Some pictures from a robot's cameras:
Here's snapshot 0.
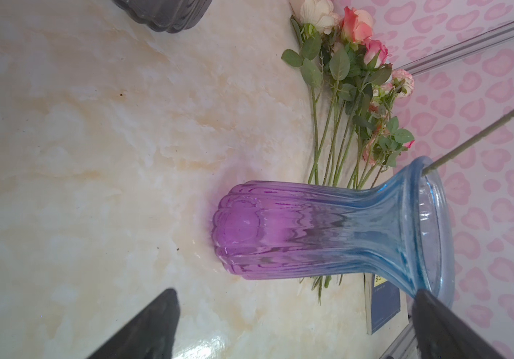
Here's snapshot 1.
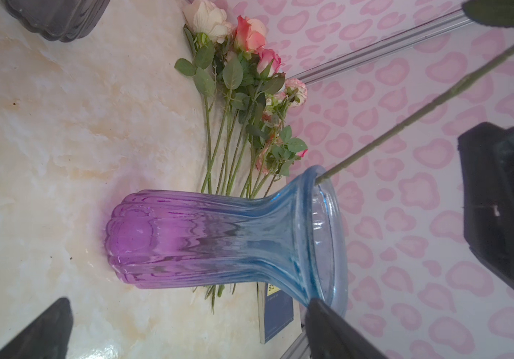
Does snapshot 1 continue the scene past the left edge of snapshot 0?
no

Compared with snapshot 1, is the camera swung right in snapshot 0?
no

